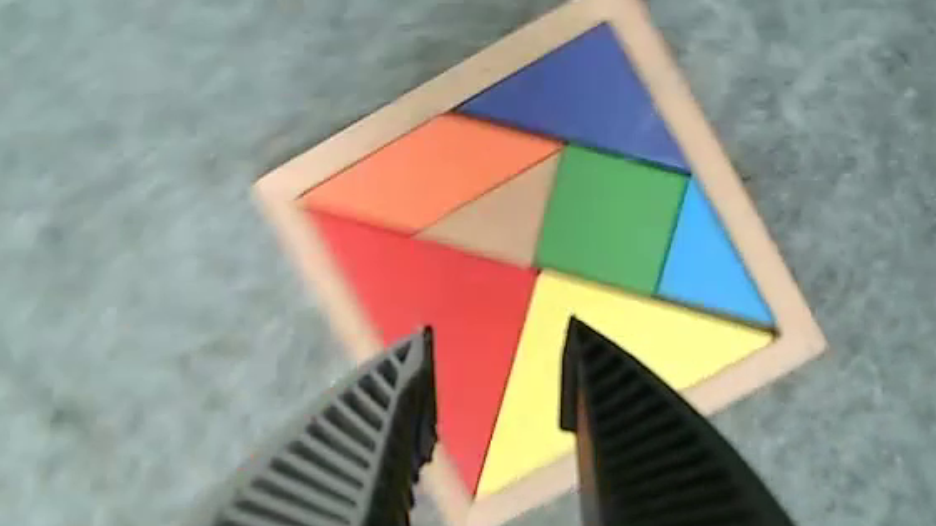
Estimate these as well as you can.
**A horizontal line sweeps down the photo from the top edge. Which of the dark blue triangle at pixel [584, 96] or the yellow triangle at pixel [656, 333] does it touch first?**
the dark blue triangle

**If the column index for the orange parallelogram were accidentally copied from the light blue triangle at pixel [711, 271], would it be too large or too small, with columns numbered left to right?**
too large

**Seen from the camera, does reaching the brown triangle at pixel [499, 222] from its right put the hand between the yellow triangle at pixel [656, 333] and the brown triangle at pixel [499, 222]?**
yes

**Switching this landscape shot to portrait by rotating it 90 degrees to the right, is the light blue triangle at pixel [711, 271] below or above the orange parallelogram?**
below

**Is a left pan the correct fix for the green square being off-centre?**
no

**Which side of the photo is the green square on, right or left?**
right

